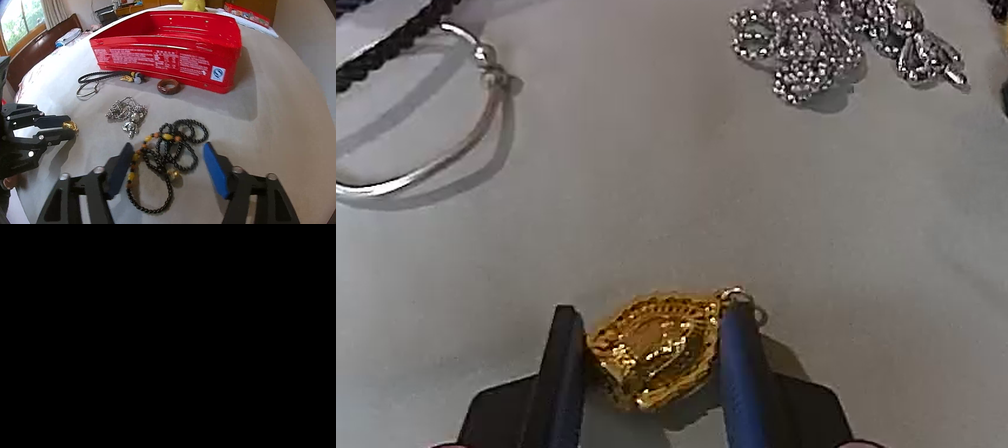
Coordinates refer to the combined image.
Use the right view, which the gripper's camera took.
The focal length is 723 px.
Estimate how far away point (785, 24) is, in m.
0.169
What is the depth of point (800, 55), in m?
0.164
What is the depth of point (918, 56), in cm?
16.4
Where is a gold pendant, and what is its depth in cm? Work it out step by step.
Position in the image: (659, 355)
Endpoints: (650, 294), (699, 390)
Size in the image = √((699 − 650)² + (390 − 294)²) = 108 px
True size ≈ 1.9 cm
Distance from the camera = focal length × true size / size in the image = 723 × 1.9 / 108 = 12.7 cm
